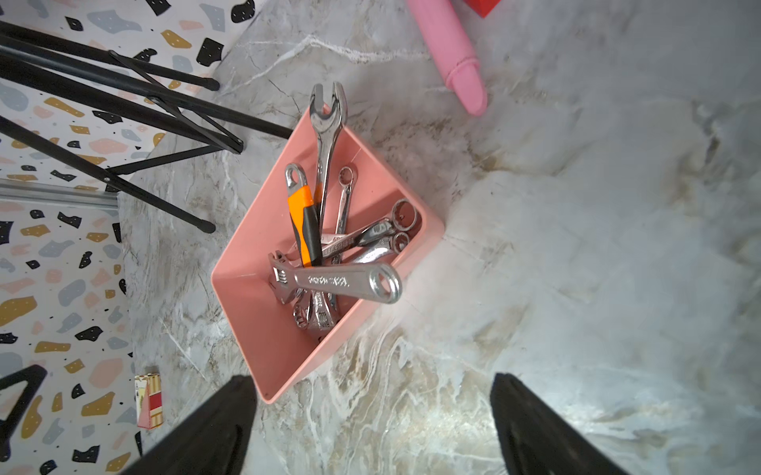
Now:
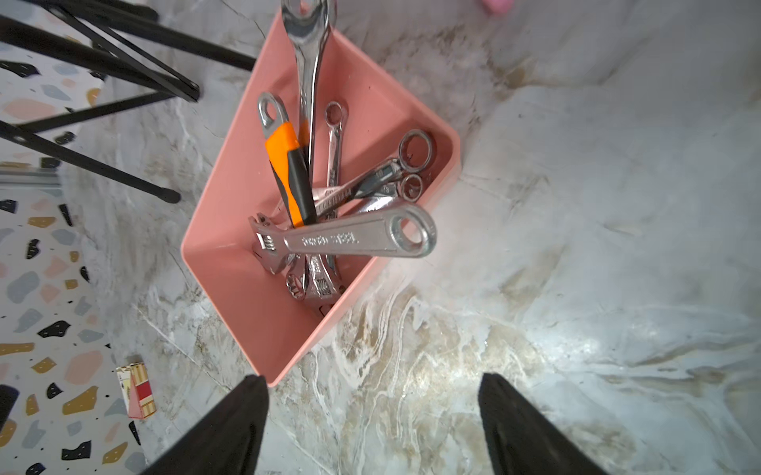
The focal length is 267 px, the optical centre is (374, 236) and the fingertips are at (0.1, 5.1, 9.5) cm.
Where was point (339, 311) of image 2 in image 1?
[332, 342]
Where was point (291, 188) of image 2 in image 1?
[304, 235]
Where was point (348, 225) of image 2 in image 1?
[342, 271]
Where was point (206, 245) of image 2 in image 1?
[232, 273]
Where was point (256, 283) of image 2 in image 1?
[268, 310]
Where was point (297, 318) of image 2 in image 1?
[299, 345]
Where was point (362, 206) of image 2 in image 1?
[362, 253]
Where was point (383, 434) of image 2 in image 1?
[365, 467]
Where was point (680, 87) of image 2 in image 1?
[615, 185]
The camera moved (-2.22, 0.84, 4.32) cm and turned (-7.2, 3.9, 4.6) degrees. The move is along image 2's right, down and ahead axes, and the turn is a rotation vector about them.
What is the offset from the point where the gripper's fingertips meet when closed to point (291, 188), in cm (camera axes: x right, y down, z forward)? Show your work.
Same point in image 1: (304, 235)
Lens distortion: small, but non-square pixels can throw off triangulation
Depth ≈ 20.9 cm
Right of the camera ≈ -6.5 cm
Down from the camera ≈ -3.5 cm
Offset = (right, down, depth) - fingertips = (-6.5, -3.5, 20.9) - (0.1, 5.1, 9.5) = (-6.6, -8.6, 11.4) cm
Would closing now pinch that exact spot? no
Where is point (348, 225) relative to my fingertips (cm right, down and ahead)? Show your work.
Same point in image 1: (342, 271)
Lens distortion: small
Without the rotation = (342, 271) rotated by (7.2, -3.9, -4.6) degrees = (325, 241)
Shift in x = 325 - 348 = -23 px
Pixels from centre = 325 - 374 = -49 px
Depth = (focal length × move right - pixels from centre × move ahead) / shift = (267 × (-2.22) - (-49) × 4.32) / (-23) = (-592.74 - (-211.68)) / (-23) = -381.06 / (-23) = 16.6 cm
Right of the camera = (x - centre x) × depth / focal length = (348 - 374) × 16.6 / 267 = -1.6 cm
Down from the camera = (y - centre y) × depth / focal length = (225 - 236) × 16.6 / 267 = -0.7 cm
Offset = (right, down, depth) - fingertips = (-1.6, -0.7, 16.6) - (0.1, 5.1, 9.5) = (-1.7, -5.8, 7.1) cm
Would closing now pinch that exact spot? no
